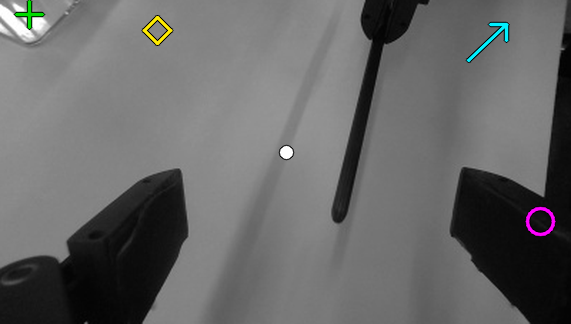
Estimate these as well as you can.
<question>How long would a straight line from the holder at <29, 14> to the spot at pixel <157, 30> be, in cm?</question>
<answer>Around 7.1 cm</answer>
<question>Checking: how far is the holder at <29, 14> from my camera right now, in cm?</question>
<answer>Around 18.1 cm</answer>
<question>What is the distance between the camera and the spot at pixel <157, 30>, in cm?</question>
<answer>Around 19.6 cm</answer>
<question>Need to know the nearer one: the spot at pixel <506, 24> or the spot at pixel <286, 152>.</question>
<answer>The spot at pixel <286, 152></answer>
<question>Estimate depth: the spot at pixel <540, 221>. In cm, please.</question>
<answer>Around 6.5 cm</answer>
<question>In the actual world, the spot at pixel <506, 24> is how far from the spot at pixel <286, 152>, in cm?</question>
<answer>Around 18.5 cm</answer>
